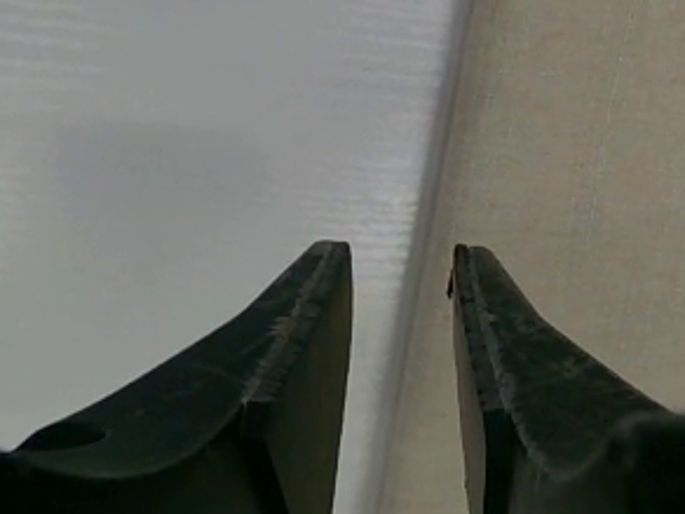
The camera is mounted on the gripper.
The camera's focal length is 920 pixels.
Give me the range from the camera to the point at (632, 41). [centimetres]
23.4 cm

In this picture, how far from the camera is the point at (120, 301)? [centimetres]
23.8 cm

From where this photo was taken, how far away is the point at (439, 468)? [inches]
10.6 in

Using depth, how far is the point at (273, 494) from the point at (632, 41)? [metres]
0.181 m

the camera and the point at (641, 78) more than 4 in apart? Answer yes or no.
yes

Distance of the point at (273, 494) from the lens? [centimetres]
9.6 cm

